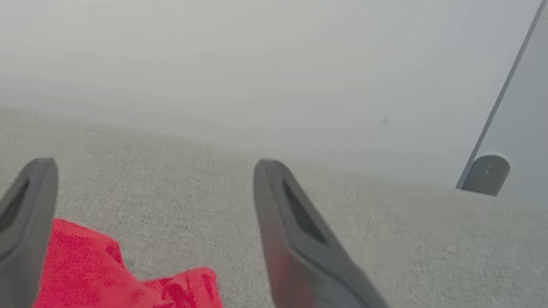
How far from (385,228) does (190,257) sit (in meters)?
0.147

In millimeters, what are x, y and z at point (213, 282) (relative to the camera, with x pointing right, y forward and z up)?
(-34, 294, -72)

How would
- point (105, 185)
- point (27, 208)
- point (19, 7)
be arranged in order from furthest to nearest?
point (19, 7)
point (105, 185)
point (27, 208)

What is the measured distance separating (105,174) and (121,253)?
9.4cm

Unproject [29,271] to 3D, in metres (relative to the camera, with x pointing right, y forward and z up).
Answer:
(-0.042, 0.084, -0.021)

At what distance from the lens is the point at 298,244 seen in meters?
0.088

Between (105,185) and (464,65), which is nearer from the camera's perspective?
(105,185)

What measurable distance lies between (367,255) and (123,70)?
0.373 metres

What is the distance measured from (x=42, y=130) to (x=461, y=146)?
468 millimetres

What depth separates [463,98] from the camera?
60.2 cm

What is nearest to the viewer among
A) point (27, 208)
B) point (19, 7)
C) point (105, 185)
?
point (27, 208)

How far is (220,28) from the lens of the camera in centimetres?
56.1

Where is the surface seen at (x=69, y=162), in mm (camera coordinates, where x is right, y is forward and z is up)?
(-160, 382, -9)

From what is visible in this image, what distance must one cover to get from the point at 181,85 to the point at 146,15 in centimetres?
9.9

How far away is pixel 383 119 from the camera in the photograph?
2.050ft

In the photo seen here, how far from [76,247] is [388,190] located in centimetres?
25.3

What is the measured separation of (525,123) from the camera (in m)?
0.685

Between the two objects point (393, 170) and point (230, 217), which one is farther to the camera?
point (393, 170)

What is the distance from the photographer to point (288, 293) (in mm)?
89

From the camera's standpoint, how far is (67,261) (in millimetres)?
283

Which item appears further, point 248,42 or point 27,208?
point 248,42

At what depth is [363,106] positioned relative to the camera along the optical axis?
61.6 centimetres

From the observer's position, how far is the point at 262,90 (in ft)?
1.994
